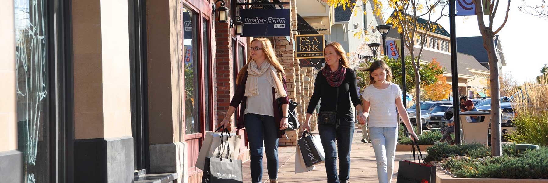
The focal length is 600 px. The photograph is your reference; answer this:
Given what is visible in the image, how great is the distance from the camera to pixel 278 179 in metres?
8.57

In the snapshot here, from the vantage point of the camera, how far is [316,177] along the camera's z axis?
8.73 meters

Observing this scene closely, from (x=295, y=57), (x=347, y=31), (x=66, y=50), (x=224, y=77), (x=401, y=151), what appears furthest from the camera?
(x=347, y=31)

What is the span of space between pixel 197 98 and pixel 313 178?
2092 mm

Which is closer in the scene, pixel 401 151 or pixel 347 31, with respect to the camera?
pixel 401 151

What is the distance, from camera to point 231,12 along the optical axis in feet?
37.9

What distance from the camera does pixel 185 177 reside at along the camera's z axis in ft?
24.5

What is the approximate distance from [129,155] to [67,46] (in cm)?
116

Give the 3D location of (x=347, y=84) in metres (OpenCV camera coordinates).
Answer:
(0.76, -0.07, 6.19)

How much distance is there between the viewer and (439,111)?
2877 centimetres

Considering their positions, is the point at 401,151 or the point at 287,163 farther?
the point at 401,151

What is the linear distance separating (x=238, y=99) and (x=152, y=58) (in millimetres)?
1434

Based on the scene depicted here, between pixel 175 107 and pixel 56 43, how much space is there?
2631mm

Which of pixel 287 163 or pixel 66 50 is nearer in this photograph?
pixel 66 50

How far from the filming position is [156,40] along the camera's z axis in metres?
7.12

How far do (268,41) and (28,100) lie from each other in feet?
9.21

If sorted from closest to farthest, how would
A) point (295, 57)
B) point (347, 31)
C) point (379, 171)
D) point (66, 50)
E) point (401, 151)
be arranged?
point (66, 50), point (379, 171), point (401, 151), point (295, 57), point (347, 31)

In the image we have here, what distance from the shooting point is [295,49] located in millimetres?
21641

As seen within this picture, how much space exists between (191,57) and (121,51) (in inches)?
126

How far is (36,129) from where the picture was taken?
173 inches

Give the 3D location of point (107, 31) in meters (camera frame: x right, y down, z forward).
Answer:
(-1.43, -0.51, 5.13)

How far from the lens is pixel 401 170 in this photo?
19.6 ft

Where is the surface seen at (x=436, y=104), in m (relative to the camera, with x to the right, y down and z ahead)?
(8.67, 0.68, 31.97)
